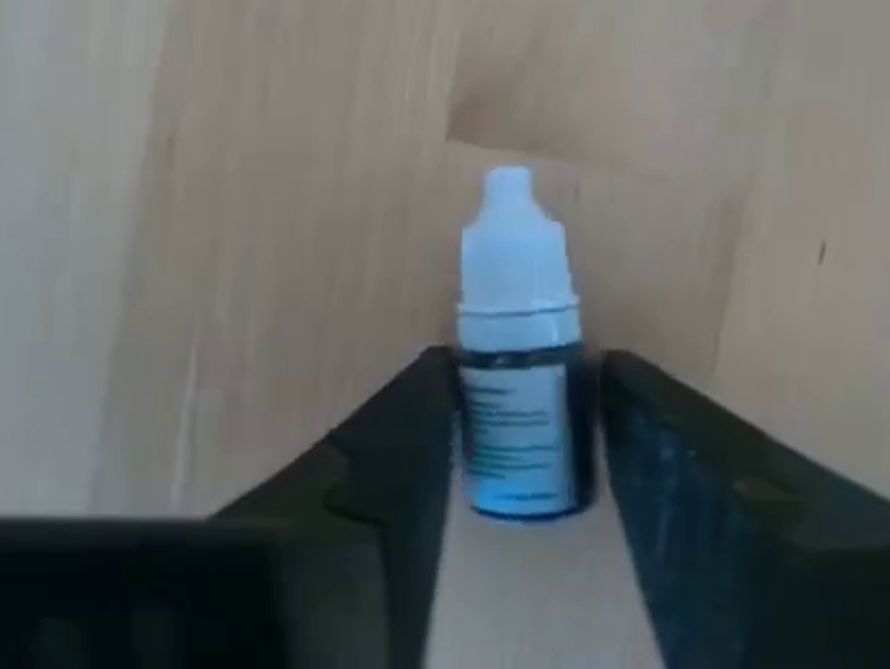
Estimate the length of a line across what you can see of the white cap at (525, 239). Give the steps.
Real size ≈ 1.4 cm
Edges: (463, 239), (564, 239)
Size in pixels = 564 - 463 = 101 px
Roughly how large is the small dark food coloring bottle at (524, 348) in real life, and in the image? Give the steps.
Real size ≈ 4.9 cm
Edges: (515, 167), (533, 522)
Size in pixels = √((533 - 515)² + (522 - 167)²) = 355 px
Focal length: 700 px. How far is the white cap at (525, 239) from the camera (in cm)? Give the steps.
Depth = focal length · real size / size in pixels = 700 · 1.4 / 101 = 9.7 cm
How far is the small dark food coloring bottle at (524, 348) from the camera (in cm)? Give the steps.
Depth = focal length · real size / size in pixels = 700 · 4.9 / 355 = 9.7 cm
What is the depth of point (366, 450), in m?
0.075
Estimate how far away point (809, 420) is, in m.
0.107
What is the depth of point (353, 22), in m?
0.106
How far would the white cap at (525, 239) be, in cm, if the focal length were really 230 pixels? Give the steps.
Depth = focal length · real size / size in pixels = 230 · 1.4 / 101 = 3.2 cm
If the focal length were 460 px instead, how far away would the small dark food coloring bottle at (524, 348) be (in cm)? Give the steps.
Depth = focal length · real size / size in pixels = 460 · 4.9 / 355 = 6.3 cm
